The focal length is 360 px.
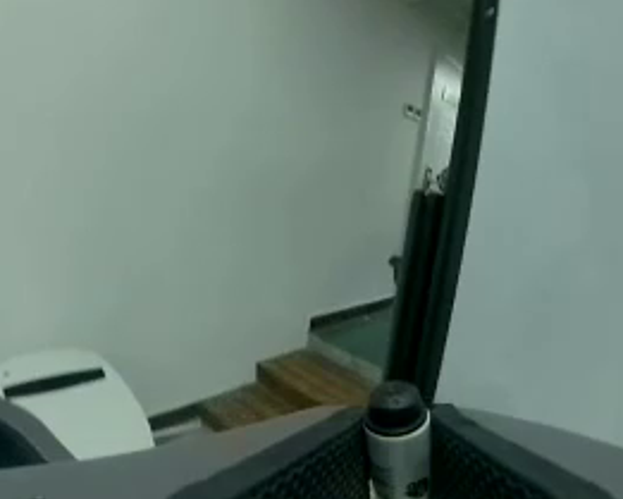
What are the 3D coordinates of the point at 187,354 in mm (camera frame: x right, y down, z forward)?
(-557, 461, 1606)

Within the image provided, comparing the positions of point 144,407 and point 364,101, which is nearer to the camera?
point 144,407

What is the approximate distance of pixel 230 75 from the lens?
1447 mm

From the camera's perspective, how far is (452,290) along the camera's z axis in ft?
0.667

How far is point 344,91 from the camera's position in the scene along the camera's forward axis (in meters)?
1.905

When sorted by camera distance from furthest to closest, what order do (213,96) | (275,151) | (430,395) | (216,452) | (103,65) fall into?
(275,151) → (213,96) → (103,65) → (430,395) → (216,452)

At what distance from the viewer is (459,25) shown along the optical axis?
2526 mm

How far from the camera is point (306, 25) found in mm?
1625

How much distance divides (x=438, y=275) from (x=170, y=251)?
1.408 m

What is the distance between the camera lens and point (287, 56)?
1601 mm

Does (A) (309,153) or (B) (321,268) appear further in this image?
(B) (321,268)

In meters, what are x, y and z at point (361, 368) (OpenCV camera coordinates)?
(0.248, 0.633, 1.863)

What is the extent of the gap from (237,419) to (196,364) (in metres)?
0.303

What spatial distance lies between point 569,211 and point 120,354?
158.8 cm

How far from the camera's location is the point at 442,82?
257.0 cm

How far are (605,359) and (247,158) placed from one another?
1606mm

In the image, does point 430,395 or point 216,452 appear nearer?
point 216,452

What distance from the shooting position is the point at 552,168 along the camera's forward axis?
147 millimetres

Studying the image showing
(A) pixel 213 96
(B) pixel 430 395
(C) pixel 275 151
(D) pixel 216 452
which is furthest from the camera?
(C) pixel 275 151

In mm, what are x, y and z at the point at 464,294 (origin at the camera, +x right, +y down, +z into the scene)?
(87, 27, 196)

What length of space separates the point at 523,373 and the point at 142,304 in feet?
4.874

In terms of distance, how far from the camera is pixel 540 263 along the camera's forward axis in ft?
0.504
